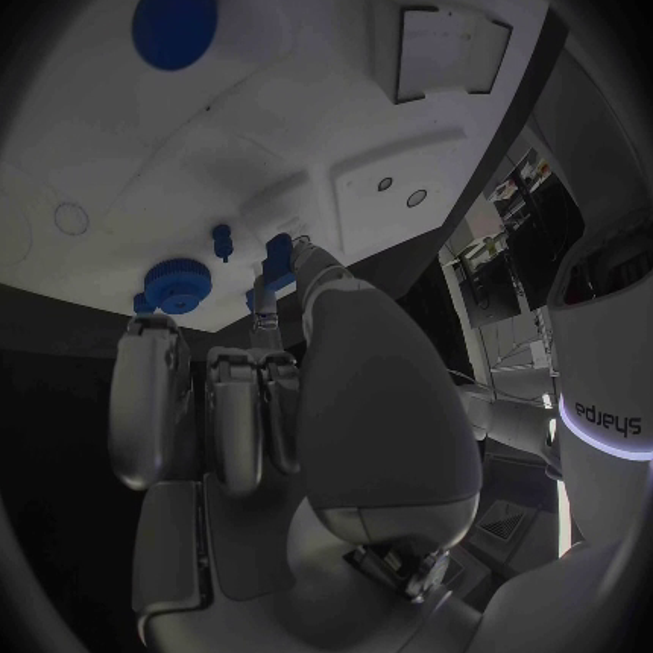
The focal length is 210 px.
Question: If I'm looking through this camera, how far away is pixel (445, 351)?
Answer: Roughly 1.387 metres

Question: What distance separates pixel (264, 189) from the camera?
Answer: Roughly 0.118 metres

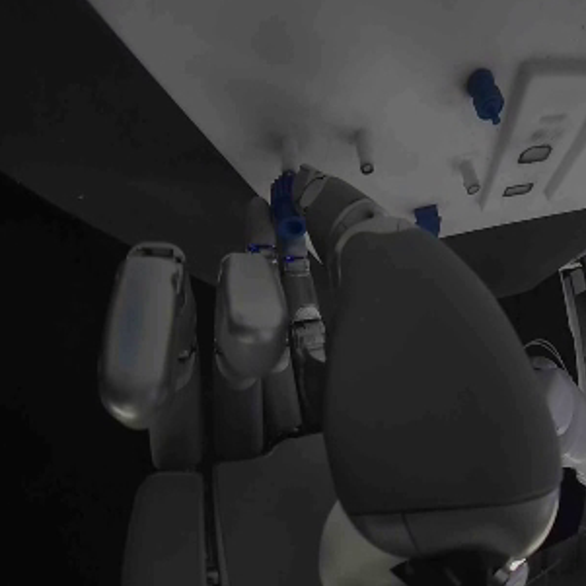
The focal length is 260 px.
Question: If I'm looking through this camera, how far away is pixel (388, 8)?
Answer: Roughly 0.068 metres

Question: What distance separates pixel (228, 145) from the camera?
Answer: Roughly 0.133 metres

